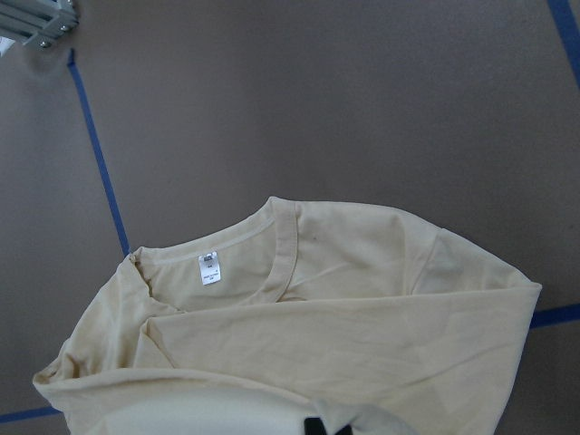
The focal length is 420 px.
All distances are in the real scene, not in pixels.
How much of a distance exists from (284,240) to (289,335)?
79 mm

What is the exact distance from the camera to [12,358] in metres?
0.505

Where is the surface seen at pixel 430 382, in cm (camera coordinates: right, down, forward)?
(9.8, 11.7, 29.5)

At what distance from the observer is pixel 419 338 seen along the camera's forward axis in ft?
0.976

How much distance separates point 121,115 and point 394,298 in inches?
12.03

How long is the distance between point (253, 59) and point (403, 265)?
20.5 centimetres

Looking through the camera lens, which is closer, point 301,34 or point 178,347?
point 301,34

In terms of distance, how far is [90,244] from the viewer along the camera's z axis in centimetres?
43.7

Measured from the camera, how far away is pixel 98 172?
0.426 m

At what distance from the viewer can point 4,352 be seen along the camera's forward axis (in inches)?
20.11

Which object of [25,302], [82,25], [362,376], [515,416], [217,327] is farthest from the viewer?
[25,302]

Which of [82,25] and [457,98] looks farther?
[82,25]

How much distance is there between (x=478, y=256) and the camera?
0.281 metres

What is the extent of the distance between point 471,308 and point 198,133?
260 mm

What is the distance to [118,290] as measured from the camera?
16.11 inches

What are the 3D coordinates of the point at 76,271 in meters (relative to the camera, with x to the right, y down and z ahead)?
(-0.230, 0.059, 0.448)

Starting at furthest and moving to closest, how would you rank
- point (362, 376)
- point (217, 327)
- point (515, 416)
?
point (217, 327) > point (362, 376) > point (515, 416)

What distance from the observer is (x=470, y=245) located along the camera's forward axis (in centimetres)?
28.3

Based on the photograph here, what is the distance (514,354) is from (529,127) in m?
0.146

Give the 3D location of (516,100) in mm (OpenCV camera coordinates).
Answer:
(145, -75, 270)

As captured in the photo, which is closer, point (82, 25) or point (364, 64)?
point (364, 64)

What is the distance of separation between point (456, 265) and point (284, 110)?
0.175m

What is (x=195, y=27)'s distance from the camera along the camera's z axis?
367 millimetres
